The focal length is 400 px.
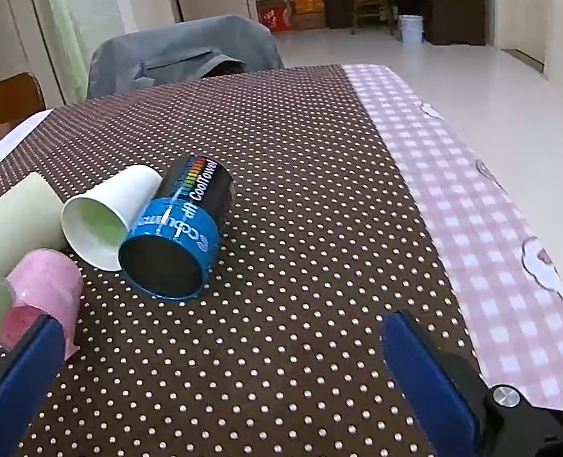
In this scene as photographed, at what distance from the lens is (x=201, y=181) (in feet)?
0.998

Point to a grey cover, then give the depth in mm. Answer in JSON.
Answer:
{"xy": [179, 56], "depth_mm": 1009}

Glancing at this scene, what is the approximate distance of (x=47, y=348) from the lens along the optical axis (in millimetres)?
92

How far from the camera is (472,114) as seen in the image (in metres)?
2.343

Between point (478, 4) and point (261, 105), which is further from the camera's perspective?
point (478, 4)

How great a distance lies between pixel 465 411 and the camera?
0.071m

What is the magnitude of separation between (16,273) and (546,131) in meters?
2.763

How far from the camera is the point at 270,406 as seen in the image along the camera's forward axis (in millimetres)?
213

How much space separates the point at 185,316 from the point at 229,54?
93.0cm

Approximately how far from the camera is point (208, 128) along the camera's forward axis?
1.817 feet

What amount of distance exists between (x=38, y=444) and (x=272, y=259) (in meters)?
0.221

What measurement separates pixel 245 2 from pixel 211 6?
36.0 cm

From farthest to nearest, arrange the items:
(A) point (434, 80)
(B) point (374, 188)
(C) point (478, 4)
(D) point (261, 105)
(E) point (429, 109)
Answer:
(C) point (478, 4) > (A) point (434, 80) > (D) point (261, 105) > (E) point (429, 109) > (B) point (374, 188)

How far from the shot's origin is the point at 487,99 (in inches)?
99.62

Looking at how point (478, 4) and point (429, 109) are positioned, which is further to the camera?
point (478, 4)

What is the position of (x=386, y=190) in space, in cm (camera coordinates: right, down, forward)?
(10.1, -3.5, 37.2)

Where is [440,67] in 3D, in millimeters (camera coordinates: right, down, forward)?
(1473, -1405, 3163)

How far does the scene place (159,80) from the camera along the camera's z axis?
1016mm

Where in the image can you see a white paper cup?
(109,212)
